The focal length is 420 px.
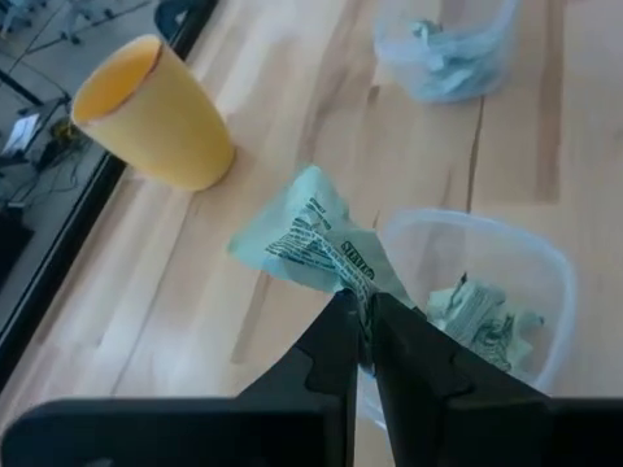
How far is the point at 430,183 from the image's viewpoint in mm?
253

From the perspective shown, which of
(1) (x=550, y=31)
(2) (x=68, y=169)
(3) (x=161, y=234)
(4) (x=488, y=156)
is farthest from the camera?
(2) (x=68, y=169)

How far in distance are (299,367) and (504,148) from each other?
0.22 m

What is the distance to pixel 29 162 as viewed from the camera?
3008 millimetres

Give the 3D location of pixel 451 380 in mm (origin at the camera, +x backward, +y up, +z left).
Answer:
(-61, -22, -21)

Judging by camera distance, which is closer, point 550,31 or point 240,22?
point 550,31

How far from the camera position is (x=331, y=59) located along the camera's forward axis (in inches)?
14.46

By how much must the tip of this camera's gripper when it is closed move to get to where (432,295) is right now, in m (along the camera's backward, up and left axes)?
(-0.097, -0.010, -0.046)

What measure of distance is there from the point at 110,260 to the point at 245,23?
0.30 m

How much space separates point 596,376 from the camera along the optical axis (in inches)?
6.51

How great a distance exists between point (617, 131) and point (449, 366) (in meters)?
0.21

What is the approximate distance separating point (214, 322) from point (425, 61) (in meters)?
0.21

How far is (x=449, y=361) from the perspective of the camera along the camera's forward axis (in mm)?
68

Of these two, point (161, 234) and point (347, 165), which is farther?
point (161, 234)

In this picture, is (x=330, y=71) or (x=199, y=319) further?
(x=330, y=71)

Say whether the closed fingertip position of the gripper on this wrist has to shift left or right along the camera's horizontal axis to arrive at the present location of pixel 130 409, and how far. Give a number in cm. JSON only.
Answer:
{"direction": "left", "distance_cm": 2.9}

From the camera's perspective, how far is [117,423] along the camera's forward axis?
0.116 feet

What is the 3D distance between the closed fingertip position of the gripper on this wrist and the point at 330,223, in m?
0.03

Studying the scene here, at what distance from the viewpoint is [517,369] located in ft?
0.58

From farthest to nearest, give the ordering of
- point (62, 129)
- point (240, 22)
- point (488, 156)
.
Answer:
point (62, 129) → point (240, 22) → point (488, 156)

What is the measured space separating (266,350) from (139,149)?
0.17 metres

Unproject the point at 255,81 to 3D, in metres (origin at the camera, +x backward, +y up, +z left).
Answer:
(-0.411, 0.148, 0.054)

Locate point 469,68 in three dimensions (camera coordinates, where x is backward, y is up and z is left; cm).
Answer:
(-24.2, 9.7, -9.2)

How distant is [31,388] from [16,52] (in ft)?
15.05

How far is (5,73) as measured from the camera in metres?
3.44

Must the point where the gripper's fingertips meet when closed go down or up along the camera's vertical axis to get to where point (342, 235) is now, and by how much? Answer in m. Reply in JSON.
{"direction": "up", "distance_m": 0.020}

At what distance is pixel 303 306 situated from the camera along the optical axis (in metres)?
0.25
